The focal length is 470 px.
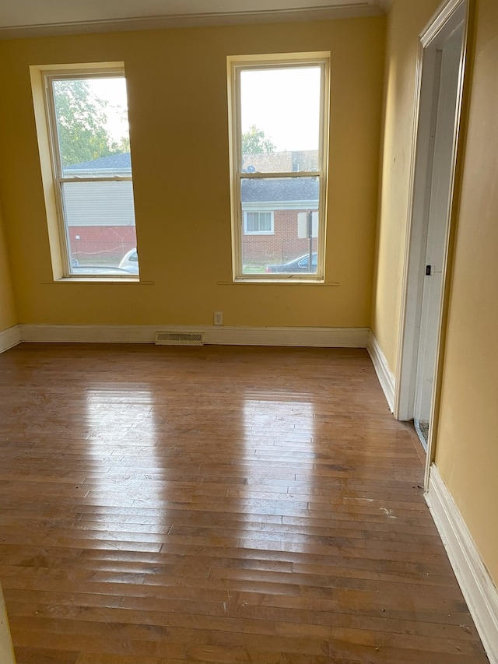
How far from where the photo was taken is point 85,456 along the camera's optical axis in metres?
2.60

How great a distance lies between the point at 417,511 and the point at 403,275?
1.36 meters

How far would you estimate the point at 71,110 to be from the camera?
434 cm

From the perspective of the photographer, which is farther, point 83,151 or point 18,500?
point 83,151

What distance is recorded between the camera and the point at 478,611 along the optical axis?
4.97 feet

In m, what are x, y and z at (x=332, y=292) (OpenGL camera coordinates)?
(0.78, 0.37, -4.32)

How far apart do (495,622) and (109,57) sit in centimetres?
460

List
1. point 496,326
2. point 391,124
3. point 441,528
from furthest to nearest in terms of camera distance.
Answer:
point 391,124 > point 441,528 > point 496,326

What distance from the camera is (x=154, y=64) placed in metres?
4.00

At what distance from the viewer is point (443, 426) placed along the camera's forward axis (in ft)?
6.63

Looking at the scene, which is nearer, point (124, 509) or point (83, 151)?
point (124, 509)

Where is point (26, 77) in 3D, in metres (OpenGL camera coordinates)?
(-1.97, 2.25, -4.12)

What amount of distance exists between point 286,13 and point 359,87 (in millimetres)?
809

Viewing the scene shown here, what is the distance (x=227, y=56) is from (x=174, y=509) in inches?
142

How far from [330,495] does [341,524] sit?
0.21 meters

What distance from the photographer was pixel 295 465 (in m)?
2.47

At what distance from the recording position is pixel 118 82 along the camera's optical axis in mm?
4223

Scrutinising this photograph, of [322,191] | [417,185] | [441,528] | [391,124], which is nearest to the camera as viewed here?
[441,528]

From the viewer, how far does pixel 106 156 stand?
438 cm

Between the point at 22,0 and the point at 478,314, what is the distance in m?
3.84

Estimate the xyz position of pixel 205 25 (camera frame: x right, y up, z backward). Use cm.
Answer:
(-36, 254, -386)

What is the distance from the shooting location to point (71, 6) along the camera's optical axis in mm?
3543

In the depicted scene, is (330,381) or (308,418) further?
(330,381)
